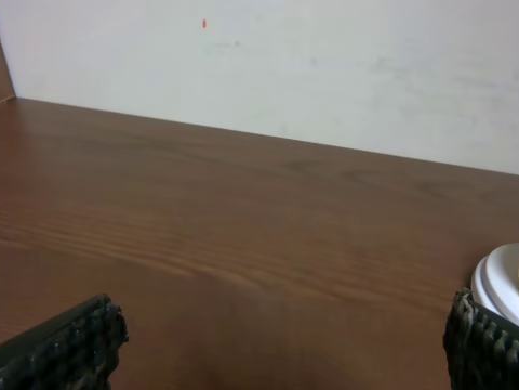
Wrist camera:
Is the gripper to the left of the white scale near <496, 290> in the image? yes
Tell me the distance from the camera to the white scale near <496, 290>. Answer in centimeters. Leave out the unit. 30.2
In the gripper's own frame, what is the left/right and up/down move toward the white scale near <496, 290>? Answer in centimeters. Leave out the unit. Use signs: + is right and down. 18.2, 13.5
